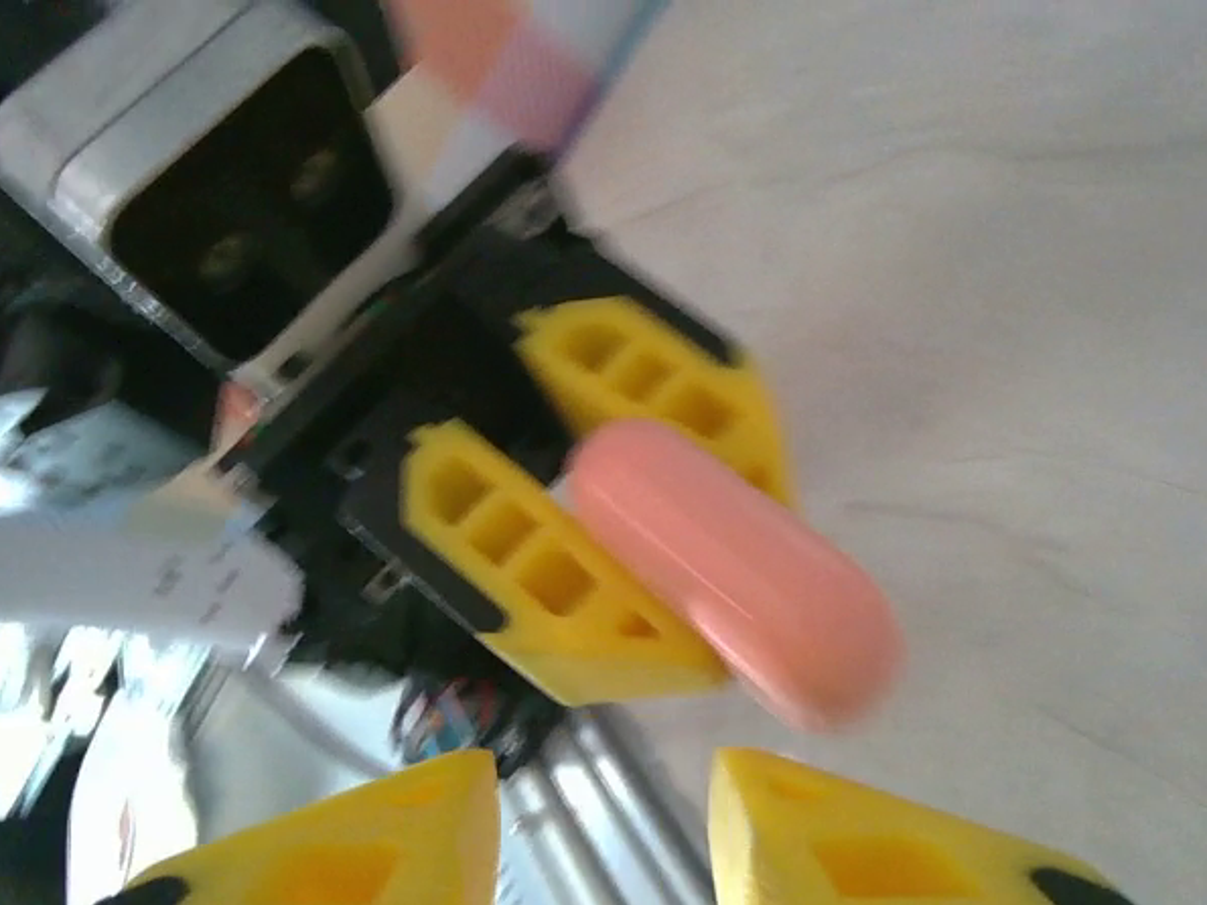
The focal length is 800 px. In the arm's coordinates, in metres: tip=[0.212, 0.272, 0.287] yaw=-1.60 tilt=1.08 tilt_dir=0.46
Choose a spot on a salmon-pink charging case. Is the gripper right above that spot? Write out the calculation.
Salmon-pink charging case: pixel (786, 607)
Where the gripper would land: (1120, 835)
Gap right in the image ≈ 0.014 m, ignoring height (the point only appears left of the landing spot because of the viewpoint)
Gap up in the image ≈ 0.023 m
Image right, in the arm's axes = (cos(yaw), sin(yaw)) = (cos(-1.60), sin(-1.60)) = (-0.029, -1.000)
Image up, in the arm's axes = (-sin(yaw), cos(yaw)) = (1.000, -0.029)
Move = gap right * image right + gap up * image up = 0.014 * (-0.029, -1.000) + 0.023 * (1.000, -0.029) = (0.023, -0.015) m
Goal = tip + move = (0.212, 0.272) + (0.023, -0.015) = (0.235, 0.257) m
Distance to move = sqrt(0.023^2 + (-0.015)^2) = 0.027 m
Lined up (within 0.02 m)? 0.027 >= 0.02, so no
